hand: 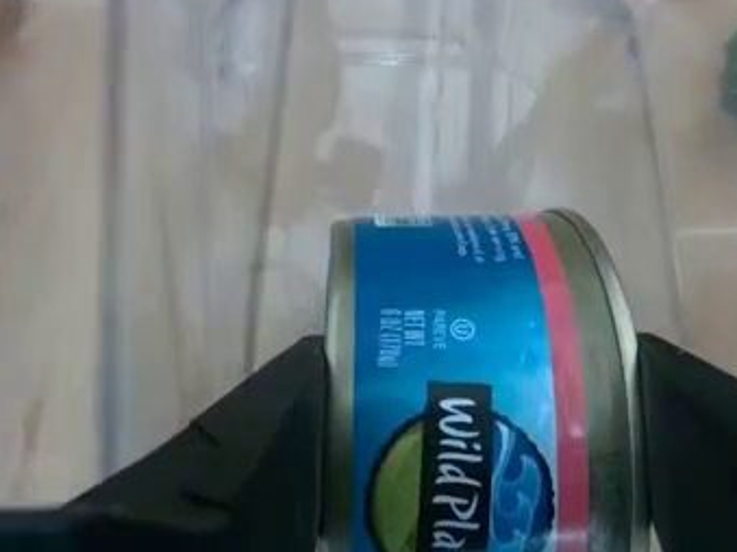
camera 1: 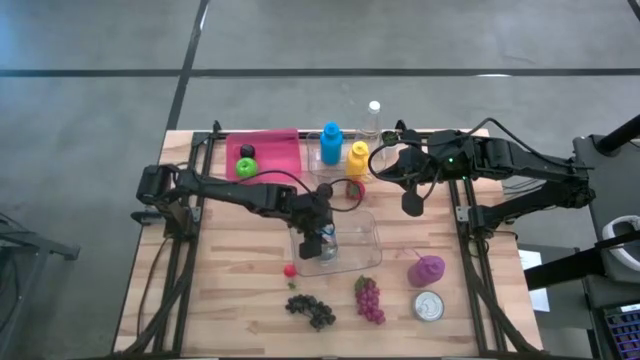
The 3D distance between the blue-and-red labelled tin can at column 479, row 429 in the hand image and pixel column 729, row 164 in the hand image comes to 19.2 centimeters.
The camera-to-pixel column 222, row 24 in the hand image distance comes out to 22.3 centimeters.
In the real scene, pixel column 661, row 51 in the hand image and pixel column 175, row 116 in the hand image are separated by 16.8 centimeters, point to point.
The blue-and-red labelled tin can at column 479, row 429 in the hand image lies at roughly 9.2 centimeters from the camera.
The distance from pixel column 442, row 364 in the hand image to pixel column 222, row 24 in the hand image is 16.7 centimeters.
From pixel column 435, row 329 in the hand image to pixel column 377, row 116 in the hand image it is 13.9 centimeters.
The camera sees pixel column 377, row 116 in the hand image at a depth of 22.3 centimeters.
